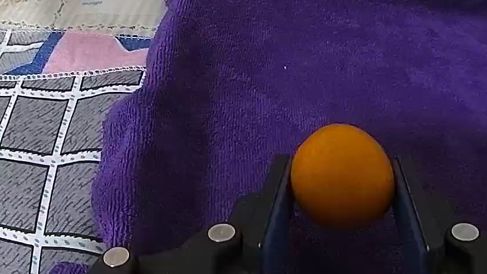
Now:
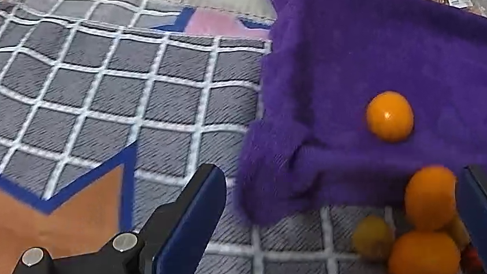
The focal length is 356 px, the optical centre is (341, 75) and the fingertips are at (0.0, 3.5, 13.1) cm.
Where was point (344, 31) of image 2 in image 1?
[275, 30]
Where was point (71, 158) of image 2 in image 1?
out of view
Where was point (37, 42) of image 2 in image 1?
out of view
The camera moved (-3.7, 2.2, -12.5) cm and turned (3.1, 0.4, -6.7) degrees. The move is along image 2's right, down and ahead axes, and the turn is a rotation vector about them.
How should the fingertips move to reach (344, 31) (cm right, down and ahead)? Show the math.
Same point in image 1: (275, 30)
Lens distortion: small
With the camera's turn undone = (275, 30) rotated by (-3.1, -0.4, 6.7) degrees = (277, 42)
Disparity in x = 277 - 344 = -67 px
Pixels from centre = 277 - 341 = -64 px
Depth = (focal length * move right - pixels from centre * move ahead) / disparity = (356 * (-3.7) - (-64) * (-12.5)) / (-67) = (-1317.2 - 800) / (-67) = -2117.2 / (-67) = 31.6 cm
Right of the camera = (x - centre x) * depth / focal length = (344 - 341) * 31.6 / 356 = 0.3 cm
Down from the camera = (y - centre y) * depth / focal length = (31 - 75) * 31.6 / 356 = -3.9 cm
From the fingertips = (right, down, depth) - fingertips = (0.3, -3.9, 31.6) - (0.0, 3.5, 13.1) = (0.3, -7.4, 18.5) cm
Between the fingers? no
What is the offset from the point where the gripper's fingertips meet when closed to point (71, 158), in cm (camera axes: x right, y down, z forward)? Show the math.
Same point in image 1: out of view, so can't triangulate
Depth by eye ~ 16.5 cm
Right of the camera ~ -16.4 cm
Down from the camera ~ 5.0 cm
From the fingertips = (right, down, depth) - fingertips = (-16.4, 5.0, 16.5) - (0.0, 3.5, 13.1) = (-16.4, 1.5, 3.4) cm
Between the fingers? no
